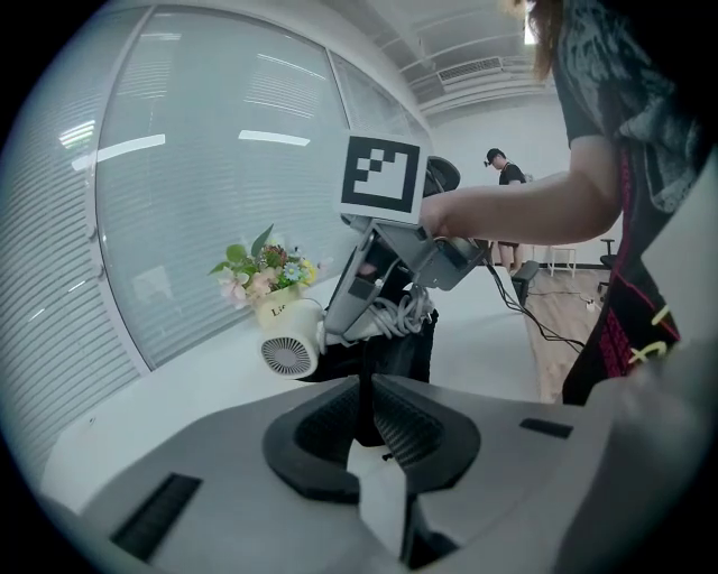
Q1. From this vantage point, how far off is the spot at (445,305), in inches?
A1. The spot at (445,305) sits about 11.0 in away.

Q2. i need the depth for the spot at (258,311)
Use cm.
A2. 33.0 cm, roughly.

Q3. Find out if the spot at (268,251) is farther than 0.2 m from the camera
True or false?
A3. True.

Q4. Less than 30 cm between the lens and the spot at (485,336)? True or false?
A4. True.

